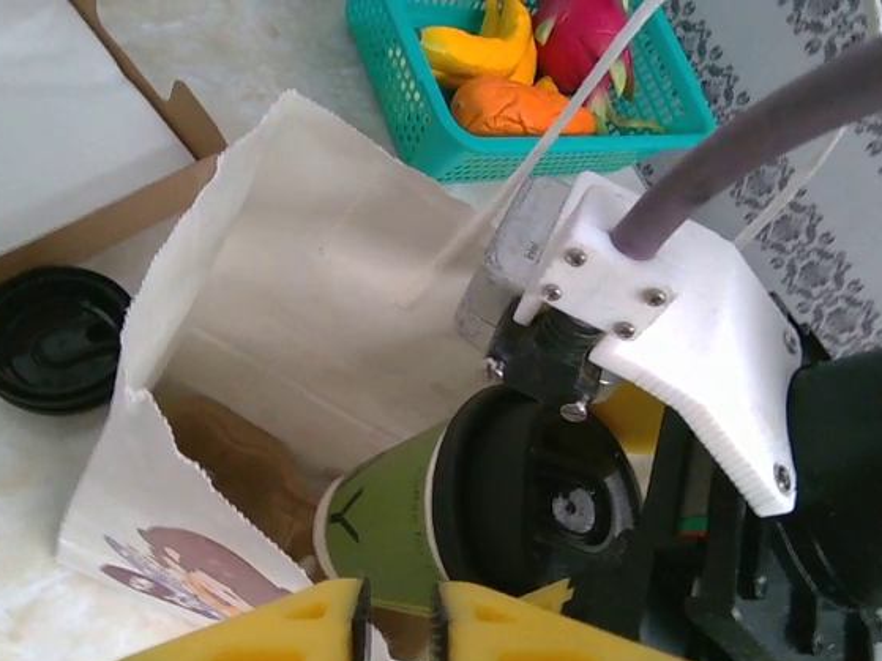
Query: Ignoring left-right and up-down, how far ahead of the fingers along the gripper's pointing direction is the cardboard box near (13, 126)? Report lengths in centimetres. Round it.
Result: 36 cm
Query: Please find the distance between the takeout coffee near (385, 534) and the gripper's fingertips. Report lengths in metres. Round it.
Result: 0.13 m
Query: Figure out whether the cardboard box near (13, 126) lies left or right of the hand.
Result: left
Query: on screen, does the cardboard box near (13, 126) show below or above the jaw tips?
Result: above
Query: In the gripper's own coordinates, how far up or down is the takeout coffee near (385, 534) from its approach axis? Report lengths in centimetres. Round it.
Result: down: 7 cm
